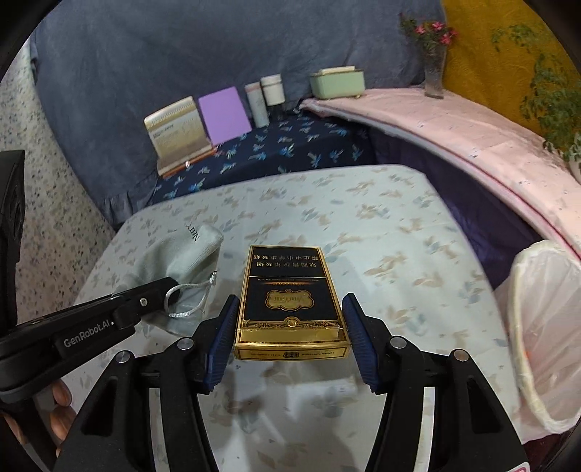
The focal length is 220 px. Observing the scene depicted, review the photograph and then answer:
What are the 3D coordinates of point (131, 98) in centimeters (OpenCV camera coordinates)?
(-60.0, -54.4, 54.2)

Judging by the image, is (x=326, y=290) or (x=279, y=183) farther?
(x=279, y=183)

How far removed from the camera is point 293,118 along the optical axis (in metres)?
0.835

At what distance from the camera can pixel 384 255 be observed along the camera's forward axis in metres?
0.230

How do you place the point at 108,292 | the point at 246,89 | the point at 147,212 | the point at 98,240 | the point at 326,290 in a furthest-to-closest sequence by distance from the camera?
the point at 246,89 > the point at 98,240 > the point at 147,212 > the point at 108,292 > the point at 326,290

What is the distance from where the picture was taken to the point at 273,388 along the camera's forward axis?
15.8 cm

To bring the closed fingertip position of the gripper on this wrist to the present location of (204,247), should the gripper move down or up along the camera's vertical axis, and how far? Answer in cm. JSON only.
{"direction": "up", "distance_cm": 3.4}

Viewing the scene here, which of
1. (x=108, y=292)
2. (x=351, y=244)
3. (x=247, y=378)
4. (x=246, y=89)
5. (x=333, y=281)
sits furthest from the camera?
(x=246, y=89)

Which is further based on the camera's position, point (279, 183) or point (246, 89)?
point (246, 89)

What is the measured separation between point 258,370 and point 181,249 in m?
0.119

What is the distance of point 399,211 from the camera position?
27.4 centimetres

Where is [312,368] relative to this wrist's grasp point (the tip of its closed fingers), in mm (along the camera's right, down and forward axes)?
(15, 66, 36)

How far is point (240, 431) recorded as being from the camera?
5.24 inches

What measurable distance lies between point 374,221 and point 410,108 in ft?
1.812

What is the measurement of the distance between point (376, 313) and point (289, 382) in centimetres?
9.7

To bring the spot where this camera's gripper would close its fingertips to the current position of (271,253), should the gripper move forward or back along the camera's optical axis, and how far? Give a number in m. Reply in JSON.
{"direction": "forward", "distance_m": 0.028}

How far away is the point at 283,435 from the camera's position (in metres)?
0.127

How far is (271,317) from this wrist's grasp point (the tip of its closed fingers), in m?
0.024

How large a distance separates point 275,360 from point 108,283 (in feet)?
1.255

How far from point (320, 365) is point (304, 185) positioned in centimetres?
27.6

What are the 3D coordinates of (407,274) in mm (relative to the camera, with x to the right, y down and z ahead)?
(117, 30, 207)

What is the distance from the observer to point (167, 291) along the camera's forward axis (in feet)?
0.432

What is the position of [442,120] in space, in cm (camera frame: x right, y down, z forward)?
(40.8, -33.6, 44.1)

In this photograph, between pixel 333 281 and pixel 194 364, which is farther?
pixel 333 281

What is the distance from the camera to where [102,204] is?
25.74 inches

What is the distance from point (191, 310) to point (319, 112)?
0.821 meters

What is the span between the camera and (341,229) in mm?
271
